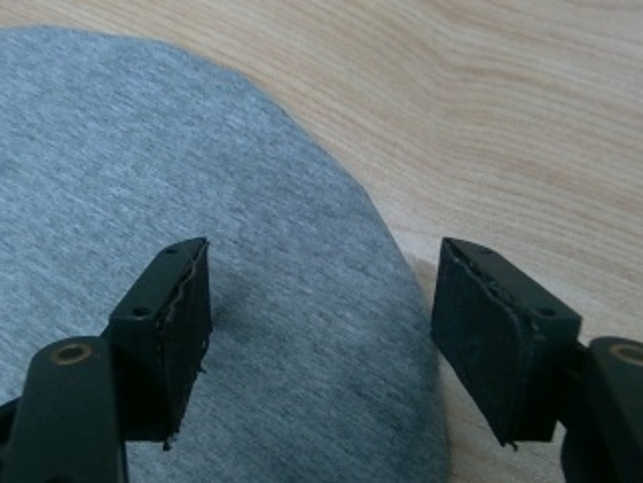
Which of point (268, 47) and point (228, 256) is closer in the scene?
point (228, 256)

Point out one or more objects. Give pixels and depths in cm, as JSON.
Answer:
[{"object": "grey hat", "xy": [63, 242], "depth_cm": 10.0}]

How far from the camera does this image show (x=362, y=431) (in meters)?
0.09

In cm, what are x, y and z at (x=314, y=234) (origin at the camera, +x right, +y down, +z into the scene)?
(-0.2, -0.2, 10.1)

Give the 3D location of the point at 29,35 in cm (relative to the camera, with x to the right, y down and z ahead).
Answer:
(-8.9, -6.3, 12.5)

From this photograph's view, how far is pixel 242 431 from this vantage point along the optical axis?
9.0cm

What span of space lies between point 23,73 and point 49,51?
15 mm

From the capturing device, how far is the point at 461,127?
5.06 inches

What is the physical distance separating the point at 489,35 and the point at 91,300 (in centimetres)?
13.3

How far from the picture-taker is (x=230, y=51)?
13.3 centimetres

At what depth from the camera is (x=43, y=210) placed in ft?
0.34

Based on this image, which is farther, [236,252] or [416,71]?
[416,71]

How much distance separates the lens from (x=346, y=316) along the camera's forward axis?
0.10 meters

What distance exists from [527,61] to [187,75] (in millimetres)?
100

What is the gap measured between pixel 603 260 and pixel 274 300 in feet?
0.29

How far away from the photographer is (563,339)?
66 millimetres

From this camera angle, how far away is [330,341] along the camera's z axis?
0.10 meters
